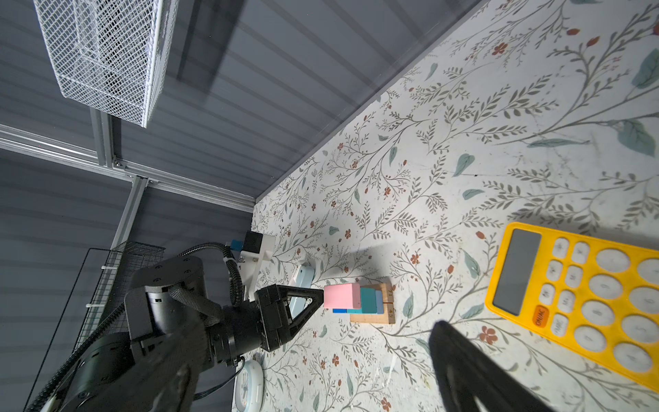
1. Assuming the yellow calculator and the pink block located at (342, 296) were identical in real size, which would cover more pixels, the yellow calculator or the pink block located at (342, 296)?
the yellow calculator
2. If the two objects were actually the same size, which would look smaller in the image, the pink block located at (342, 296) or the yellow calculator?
the pink block
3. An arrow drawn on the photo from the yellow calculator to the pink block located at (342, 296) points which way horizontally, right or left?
left
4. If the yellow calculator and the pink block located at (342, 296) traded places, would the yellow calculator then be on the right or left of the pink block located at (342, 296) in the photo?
left
